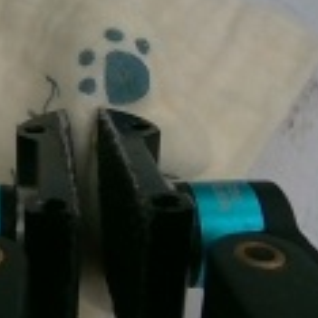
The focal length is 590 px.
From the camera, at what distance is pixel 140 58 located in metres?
0.109

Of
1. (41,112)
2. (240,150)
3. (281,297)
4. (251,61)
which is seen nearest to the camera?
(281,297)

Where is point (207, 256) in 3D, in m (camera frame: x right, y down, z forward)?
(0.005, 0.011, 0.073)

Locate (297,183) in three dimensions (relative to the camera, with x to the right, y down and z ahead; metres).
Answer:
(0.031, 0.006, 0.150)

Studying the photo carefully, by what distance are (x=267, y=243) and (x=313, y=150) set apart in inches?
3.32

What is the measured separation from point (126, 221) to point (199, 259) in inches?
0.42

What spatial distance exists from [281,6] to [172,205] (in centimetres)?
12.2

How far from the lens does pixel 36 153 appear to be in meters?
0.086

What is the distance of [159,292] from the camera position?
7.7cm

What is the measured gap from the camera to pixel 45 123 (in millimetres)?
92

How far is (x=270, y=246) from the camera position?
0.075 metres

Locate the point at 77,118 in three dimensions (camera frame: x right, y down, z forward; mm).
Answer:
(-14, -7, 101)

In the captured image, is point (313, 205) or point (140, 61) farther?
point (313, 205)

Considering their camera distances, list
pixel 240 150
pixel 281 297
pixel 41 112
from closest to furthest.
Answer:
1. pixel 281 297
2. pixel 41 112
3. pixel 240 150

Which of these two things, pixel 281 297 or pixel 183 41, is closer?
pixel 281 297

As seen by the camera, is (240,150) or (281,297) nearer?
(281,297)

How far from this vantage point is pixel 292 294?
0.067 meters

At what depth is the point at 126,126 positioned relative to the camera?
0.094m

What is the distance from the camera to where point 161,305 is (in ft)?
0.256

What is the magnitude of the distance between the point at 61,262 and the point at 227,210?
23 millimetres

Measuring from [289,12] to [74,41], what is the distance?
93mm

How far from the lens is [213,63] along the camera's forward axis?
157mm
